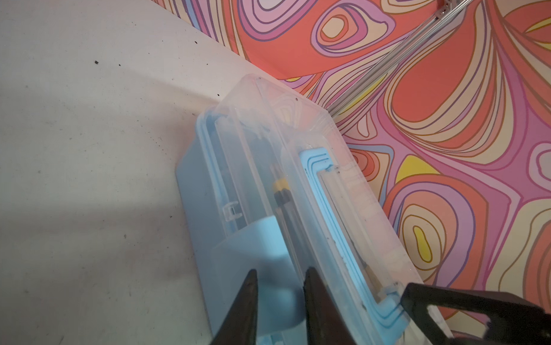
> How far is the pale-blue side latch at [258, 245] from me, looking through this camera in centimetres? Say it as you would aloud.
ten centimetres
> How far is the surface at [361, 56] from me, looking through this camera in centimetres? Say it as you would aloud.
sixty-four centimetres
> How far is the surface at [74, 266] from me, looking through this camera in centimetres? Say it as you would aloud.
thirteen centimetres
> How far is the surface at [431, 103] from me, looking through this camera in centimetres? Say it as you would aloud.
fifty-nine centimetres
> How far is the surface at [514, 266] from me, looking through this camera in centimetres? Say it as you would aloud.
forty-six centimetres
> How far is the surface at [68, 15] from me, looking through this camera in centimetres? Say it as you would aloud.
twenty-two centimetres
